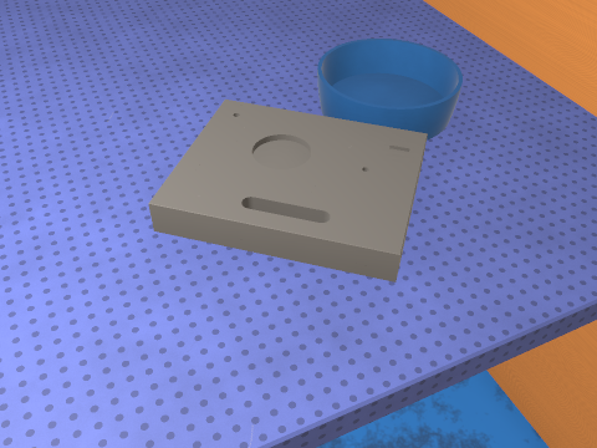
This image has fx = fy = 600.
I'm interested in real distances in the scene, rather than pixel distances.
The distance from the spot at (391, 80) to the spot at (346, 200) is 246 mm.
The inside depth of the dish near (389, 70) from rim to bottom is 37 mm.
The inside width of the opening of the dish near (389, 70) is 137 mm.
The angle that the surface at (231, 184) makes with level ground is 0°.
